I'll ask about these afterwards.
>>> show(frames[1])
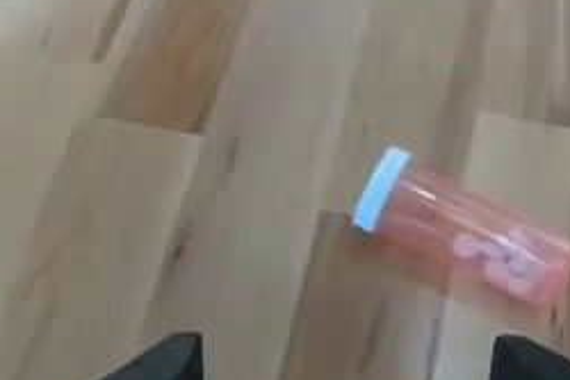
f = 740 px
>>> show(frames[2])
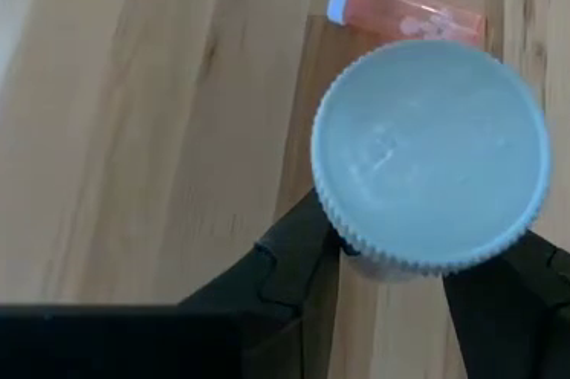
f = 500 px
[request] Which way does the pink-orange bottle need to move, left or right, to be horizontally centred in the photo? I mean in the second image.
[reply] left
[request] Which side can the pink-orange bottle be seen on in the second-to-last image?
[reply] right
